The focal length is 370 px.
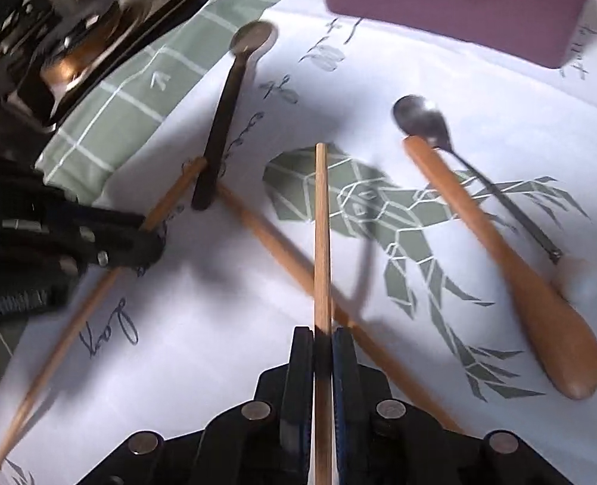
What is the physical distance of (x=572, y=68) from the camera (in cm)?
17.5

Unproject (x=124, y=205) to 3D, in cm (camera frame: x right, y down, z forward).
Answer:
(-10.2, -2.2, 19.7)

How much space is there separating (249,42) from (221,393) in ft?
0.754

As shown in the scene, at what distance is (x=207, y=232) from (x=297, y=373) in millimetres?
103

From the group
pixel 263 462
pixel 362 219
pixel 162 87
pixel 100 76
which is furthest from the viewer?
pixel 100 76

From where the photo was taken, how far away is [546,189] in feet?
0.492

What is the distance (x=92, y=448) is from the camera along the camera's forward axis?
14.4cm

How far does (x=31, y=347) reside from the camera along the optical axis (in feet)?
0.576

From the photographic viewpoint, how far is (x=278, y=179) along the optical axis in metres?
0.185

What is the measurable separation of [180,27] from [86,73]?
0.349 ft

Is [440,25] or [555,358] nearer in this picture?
[555,358]

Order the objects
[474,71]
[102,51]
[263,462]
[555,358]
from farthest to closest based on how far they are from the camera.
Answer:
[102,51], [474,71], [555,358], [263,462]

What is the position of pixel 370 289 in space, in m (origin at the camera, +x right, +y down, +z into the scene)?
(0.030, 0.019, 0.150)

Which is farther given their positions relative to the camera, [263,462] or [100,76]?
[100,76]

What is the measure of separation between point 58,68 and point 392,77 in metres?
0.312

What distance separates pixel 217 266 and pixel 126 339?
0.061 metres

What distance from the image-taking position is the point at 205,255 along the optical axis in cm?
17.2

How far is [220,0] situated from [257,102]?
132 mm

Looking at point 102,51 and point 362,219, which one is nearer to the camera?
point 362,219

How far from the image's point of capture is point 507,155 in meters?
0.162

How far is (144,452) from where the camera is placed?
0.205 feet

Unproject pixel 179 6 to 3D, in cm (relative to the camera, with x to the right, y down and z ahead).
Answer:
(-12.1, -22.9, 29.2)

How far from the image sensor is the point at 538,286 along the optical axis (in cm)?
12.8
